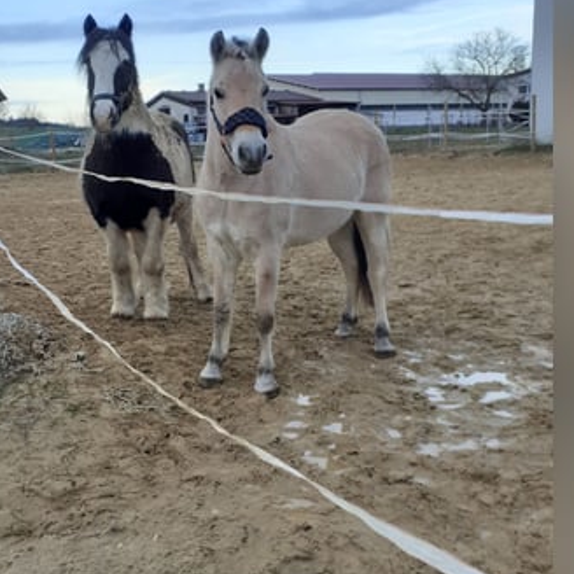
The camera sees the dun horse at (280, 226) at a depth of 13.5 ft.
